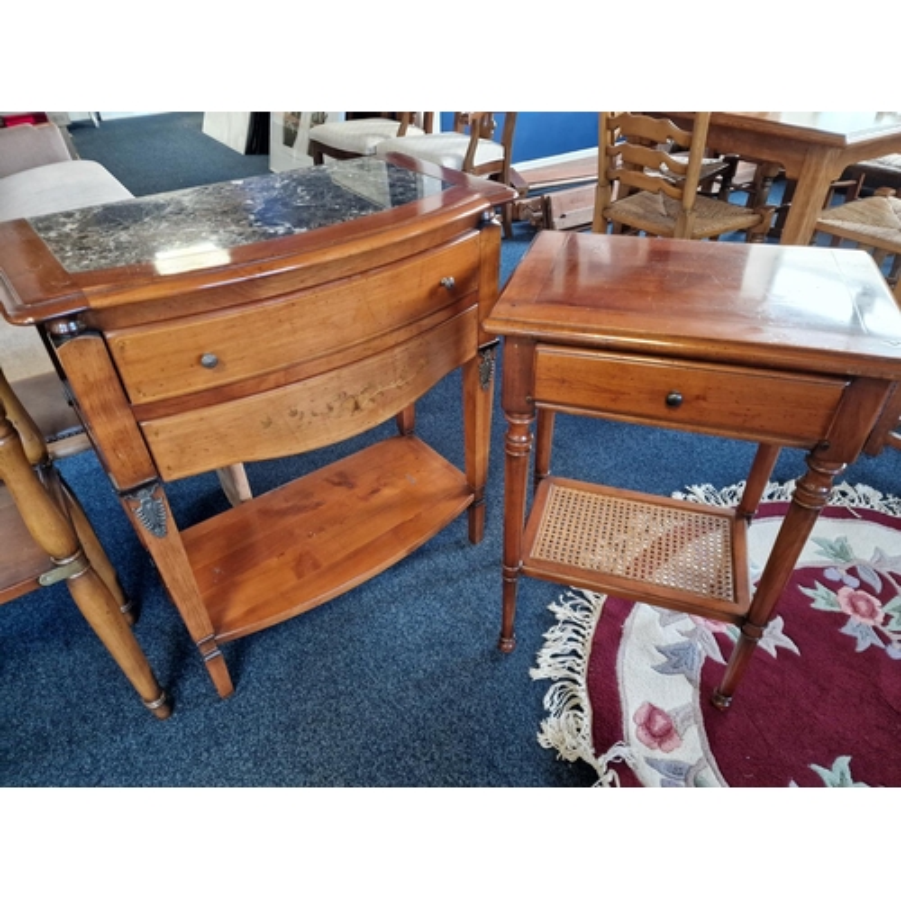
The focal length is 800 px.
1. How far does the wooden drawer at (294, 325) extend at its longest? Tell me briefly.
I'd say 0.51 meters.
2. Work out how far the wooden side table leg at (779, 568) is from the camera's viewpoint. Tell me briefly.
The wooden side table leg at (779, 568) sits about 1.17 meters away.
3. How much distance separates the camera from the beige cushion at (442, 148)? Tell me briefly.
Approximately 2.72 meters.
